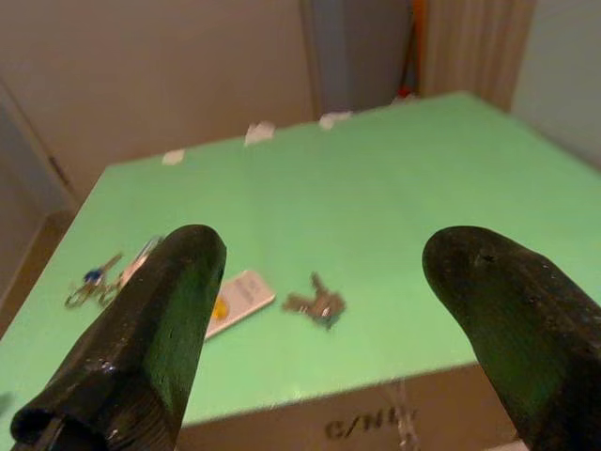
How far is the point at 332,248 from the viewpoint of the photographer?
1.245 feet

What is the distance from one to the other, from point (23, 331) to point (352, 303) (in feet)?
0.998

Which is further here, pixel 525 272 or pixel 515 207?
pixel 515 207

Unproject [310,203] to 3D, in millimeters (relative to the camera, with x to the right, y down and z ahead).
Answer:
(13, -21, 446)

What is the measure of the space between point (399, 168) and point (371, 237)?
136mm

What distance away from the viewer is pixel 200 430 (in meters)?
0.267

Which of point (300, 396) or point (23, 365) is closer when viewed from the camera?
point (300, 396)

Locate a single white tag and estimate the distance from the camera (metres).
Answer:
(236,298), 0.342 metres

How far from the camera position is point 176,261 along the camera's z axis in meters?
0.076

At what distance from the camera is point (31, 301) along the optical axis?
0.382 meters

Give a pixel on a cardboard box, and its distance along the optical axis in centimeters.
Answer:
(376, 423), 27.0 centimeters

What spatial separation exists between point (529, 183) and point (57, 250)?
544 millimetres

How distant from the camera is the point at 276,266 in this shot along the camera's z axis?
14.60 inches

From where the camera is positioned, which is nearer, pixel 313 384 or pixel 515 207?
pixel 313 384

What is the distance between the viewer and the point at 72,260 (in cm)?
42.4

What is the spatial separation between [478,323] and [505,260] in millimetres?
16

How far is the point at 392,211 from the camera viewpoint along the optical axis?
41.3cm

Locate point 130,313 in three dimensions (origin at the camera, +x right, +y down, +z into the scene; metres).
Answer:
(-0.028, 0.015, 0.062)

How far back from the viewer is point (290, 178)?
0.497 meters
